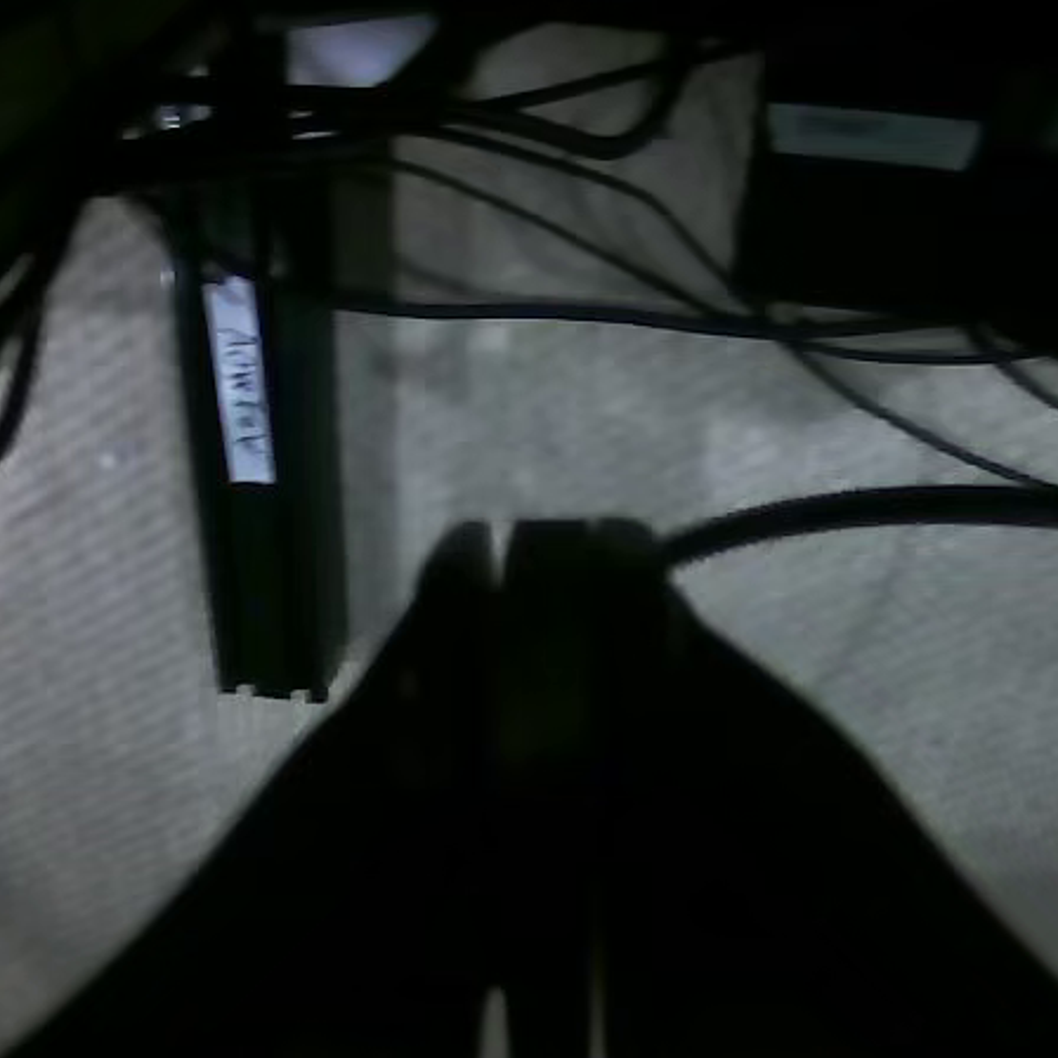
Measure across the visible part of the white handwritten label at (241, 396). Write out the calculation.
True span ≈ 9.6 cm
Endpoints: (228, 280), (252, 484)
Apparent span = sqrt((252 - 228)^2 + (484 - 280)^2) = 205 px
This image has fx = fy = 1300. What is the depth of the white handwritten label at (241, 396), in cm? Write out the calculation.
Distance = focal length * true span / apparent span = 1300 * 9.6 / 205 = 60.9 cm
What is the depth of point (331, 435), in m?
0.630
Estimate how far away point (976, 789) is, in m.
0.741
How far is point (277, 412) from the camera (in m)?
0.607
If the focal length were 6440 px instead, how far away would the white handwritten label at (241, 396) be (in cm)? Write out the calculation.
Distance = focal length * true span / apparent span = 6440 * 9.6 / 205 = 301.6 cm
